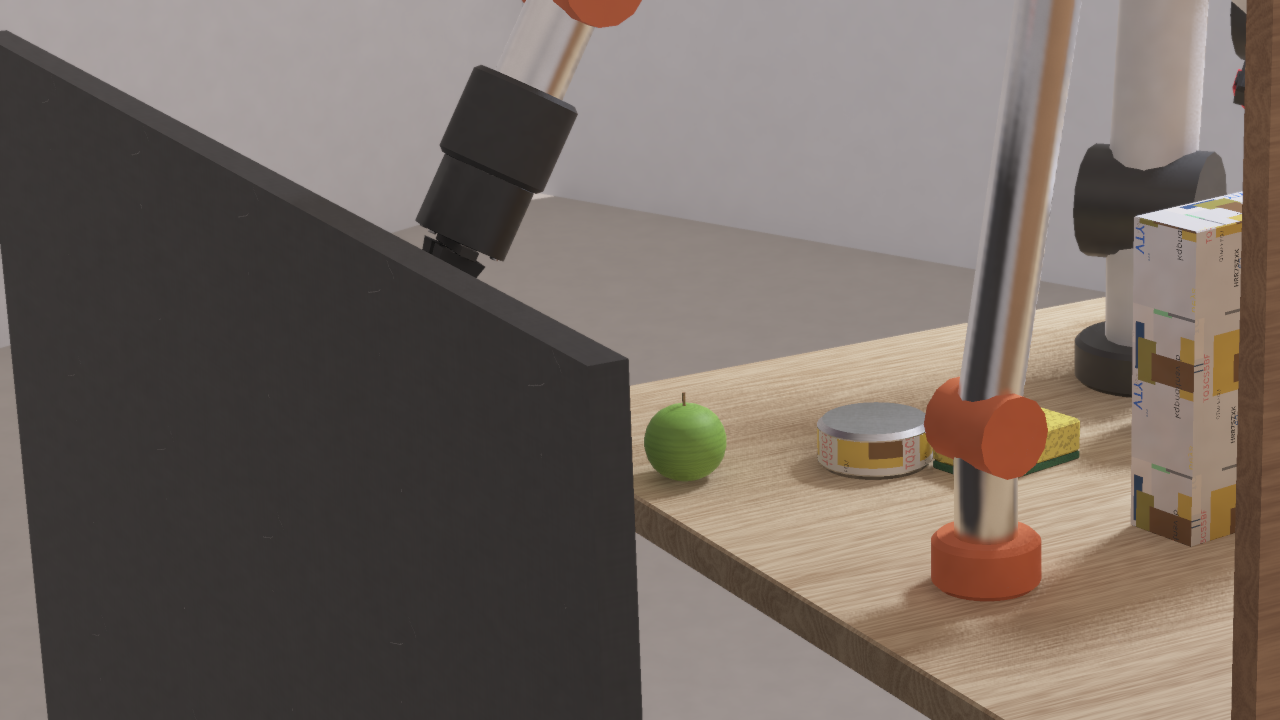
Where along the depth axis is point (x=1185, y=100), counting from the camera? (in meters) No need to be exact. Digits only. 2.3
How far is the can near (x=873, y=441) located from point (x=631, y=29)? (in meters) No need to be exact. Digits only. 4.7
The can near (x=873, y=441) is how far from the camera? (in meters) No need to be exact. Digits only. 2.2
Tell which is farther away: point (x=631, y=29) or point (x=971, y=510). point (x=631, y=29)
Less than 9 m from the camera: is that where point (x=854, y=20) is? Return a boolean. true
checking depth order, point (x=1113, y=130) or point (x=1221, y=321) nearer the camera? point (x=1221, y=321)
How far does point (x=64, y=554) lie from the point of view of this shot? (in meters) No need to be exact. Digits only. 2.2
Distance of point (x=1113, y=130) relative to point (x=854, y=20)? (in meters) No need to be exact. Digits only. 4.1
